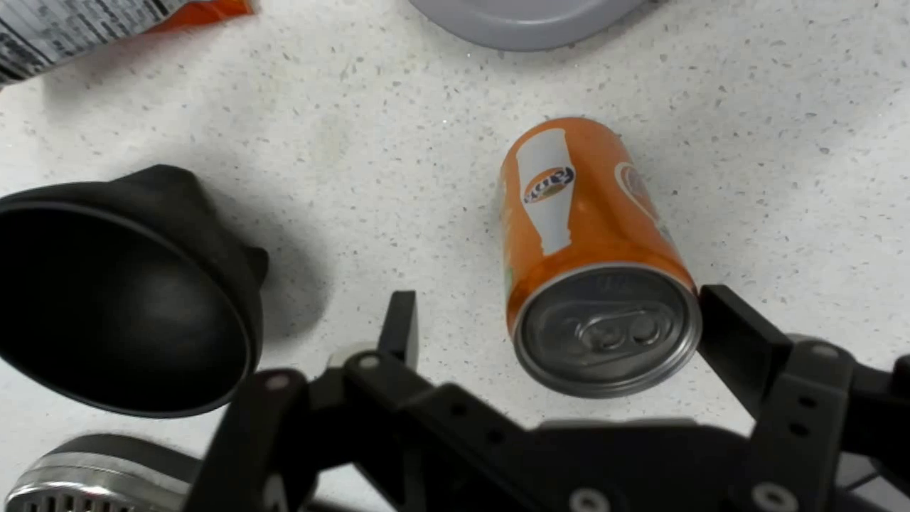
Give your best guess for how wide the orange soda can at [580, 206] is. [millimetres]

Roughly 51 mm.

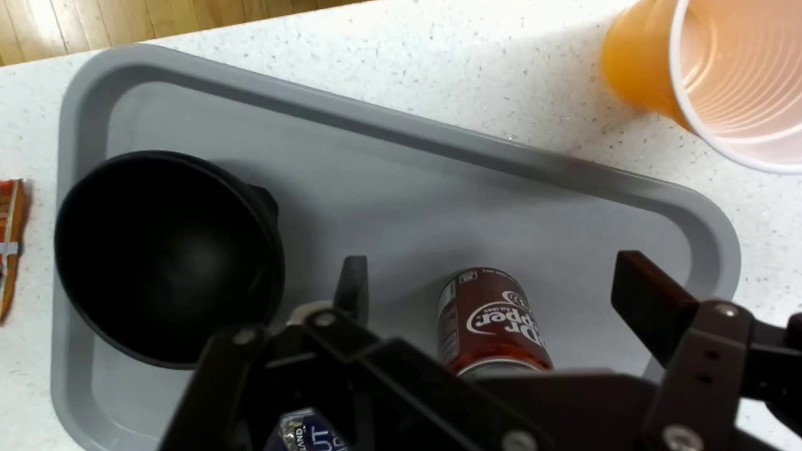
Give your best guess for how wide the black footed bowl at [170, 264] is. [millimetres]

Roughly 122 mm.

